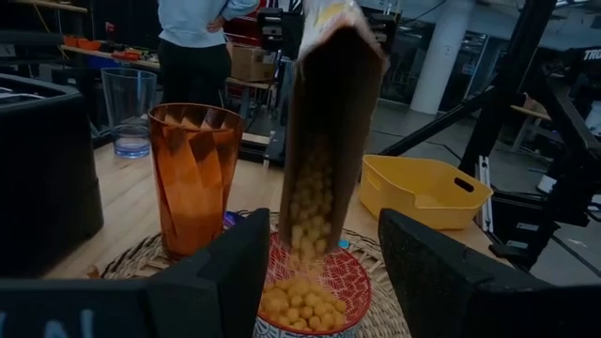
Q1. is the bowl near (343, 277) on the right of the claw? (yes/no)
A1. yes

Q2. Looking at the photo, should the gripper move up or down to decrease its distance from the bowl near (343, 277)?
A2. down

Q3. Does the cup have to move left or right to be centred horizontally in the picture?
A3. right

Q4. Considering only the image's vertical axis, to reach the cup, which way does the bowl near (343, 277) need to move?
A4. up

